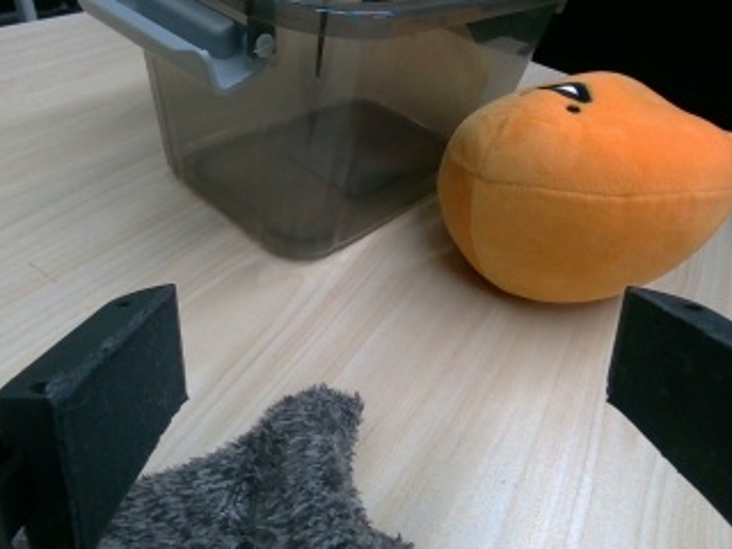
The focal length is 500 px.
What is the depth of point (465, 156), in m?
0.22
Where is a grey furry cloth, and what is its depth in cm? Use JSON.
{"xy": [266, 495], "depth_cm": 14.6}
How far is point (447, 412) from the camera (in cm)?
20.7
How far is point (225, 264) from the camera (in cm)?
25.1
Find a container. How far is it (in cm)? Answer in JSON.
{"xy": [316, 92], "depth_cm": 18.9}
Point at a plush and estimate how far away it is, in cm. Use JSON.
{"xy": [593, 179], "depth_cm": 19.8}
